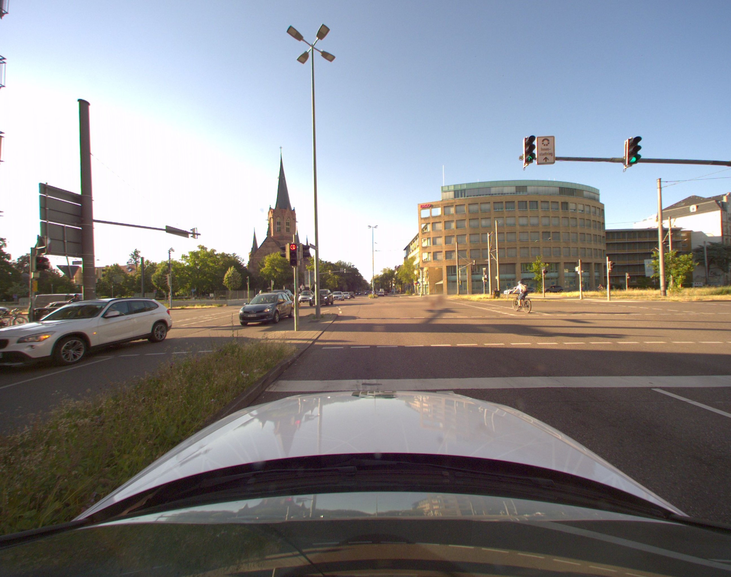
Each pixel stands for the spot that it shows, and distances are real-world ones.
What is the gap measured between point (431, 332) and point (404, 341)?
1.80 m

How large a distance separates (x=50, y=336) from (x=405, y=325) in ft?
32.6

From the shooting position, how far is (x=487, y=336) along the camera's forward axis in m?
8.15

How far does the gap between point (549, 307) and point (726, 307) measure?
9.06 metres

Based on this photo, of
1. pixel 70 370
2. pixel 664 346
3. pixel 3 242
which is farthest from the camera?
pixel 3 242

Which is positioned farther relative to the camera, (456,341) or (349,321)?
(349,321)

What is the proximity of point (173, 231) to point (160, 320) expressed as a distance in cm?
1340

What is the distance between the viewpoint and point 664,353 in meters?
5.91

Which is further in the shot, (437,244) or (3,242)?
(437,244)

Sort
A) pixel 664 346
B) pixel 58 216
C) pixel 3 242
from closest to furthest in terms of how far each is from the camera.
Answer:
1. pixel 664 346
2. pixel 3 242
3. pixel 58 216

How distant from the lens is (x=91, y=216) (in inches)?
559

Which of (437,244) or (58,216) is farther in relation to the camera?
(437,244)

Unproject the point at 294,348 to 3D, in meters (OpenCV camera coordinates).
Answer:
(-1.89, 1.51, 6.81)

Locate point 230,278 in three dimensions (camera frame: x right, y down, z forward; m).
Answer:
(-28.45, -1.64, 55.64)

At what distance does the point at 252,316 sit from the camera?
12.6m

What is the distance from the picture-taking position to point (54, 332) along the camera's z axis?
6.45m

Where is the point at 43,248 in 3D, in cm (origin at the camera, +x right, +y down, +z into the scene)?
(-1256, -147, 1049)

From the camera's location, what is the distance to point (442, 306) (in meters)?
19.3

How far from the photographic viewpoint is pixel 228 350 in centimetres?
566

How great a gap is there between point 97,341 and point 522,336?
1166 cm

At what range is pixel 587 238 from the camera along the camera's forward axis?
65.9 metres

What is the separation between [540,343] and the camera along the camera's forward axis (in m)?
7.07

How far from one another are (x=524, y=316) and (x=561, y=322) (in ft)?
6.98
